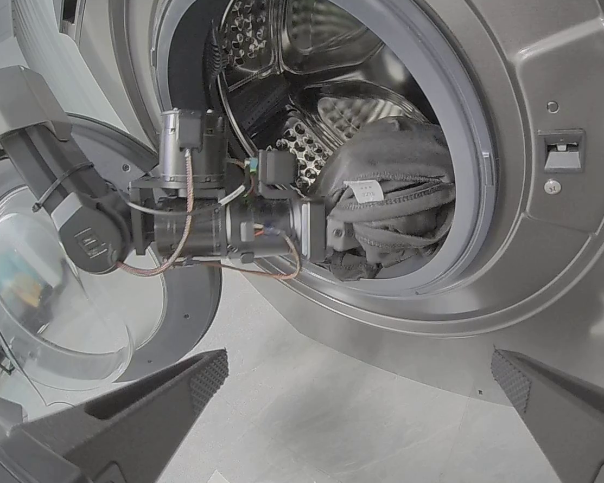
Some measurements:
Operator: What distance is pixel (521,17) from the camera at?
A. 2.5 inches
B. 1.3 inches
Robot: A
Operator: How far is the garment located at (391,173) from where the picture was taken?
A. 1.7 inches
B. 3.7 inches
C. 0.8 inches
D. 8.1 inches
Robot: D
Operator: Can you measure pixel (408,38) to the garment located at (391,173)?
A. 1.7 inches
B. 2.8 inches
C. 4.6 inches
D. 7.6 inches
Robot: C
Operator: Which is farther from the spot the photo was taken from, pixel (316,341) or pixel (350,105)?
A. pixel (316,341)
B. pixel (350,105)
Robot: A
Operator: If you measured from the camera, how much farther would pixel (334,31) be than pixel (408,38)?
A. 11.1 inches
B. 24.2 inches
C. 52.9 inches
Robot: A
